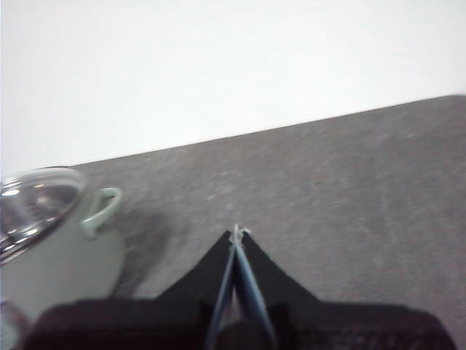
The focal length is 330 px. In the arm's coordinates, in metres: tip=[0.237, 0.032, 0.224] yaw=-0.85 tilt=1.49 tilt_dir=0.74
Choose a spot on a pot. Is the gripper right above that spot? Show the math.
Pot: at (60, 259)
Going straight down, the gripper lands: below the picture
Error right in the picture ≈ -0.203 m
Error up in the picture ≈ 0.151 m
Picture right, in the arm's axes = (cos(yaw), sin(yaw)) = (cos(-0.85), sin(-0.85)) = (0.660, -0.751)
Picture up, in the arm's axes = (-sin(yaw), cos(yaw)) = (0.751, 0.660)
Move = error right * picture right + error up * picture up = -0.203 * (0.660, -0.751) + 0.151 * (0.751, 0.660) = (-0.021, 0.252) m
Goal = tip + move = (0.237, 0.032) + (-0.021, 0.252) = (0.216, 0.284) m
Length of the move = sqrt((-0.021)^2 + 0.252^2) = 0.253 m
Lined up (within 0.02 m)? 0.253 >= 0.02, so no
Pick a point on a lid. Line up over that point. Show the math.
Lid: at (38, 197)
Going straight down, the gripper lands: below the picture
Error right in the picture ≈ -0.305 m
Error up in the picture ≈ 0.289 m
Picture right, in the arm's axes = (cos(yaw), sin(yaw)) = (cos(-0.85), sin(-0.85)) = (0.660, -0.751)
Picture up, in the arm's axes = (-sin(yaw), cos(yaw)) = (0.751, 0.660)
Move = error right * picture right + error up * picture up = -0.305 * (0.660, -0.751) + 0.289 * (0.751, 0.660) = (0.016, 0.420) m
Goal = tip + move = (0.237, 0.032) + (0.016, 0.420) = (0.253, 0.452) m
Length of the move = sqrt(0.016^2 + 0.420^2) = 0.420 m
Lined up before moving (within 0.02 m)? 0.420 >= 0.02, so no
